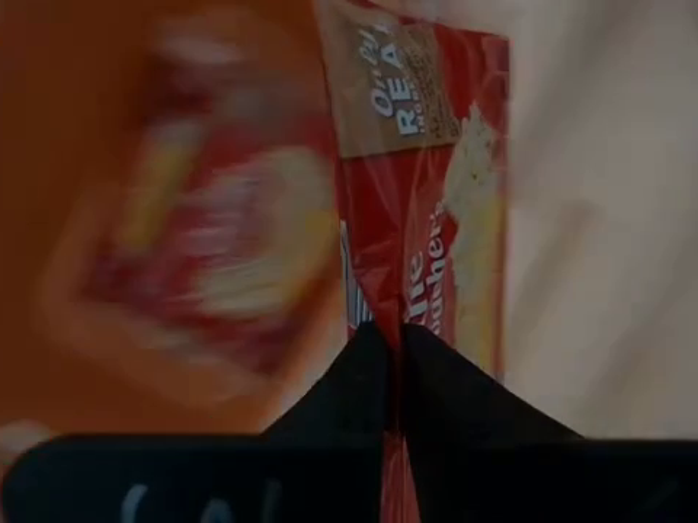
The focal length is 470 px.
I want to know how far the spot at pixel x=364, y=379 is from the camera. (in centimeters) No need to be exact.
About 8cm

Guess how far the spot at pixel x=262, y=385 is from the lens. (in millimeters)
About 306mm

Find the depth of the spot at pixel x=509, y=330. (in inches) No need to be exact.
About 13in

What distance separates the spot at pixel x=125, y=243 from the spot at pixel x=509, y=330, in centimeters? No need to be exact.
About 25cm

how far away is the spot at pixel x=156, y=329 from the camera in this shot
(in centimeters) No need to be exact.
About 29cm

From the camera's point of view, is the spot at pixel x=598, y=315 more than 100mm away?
Yes

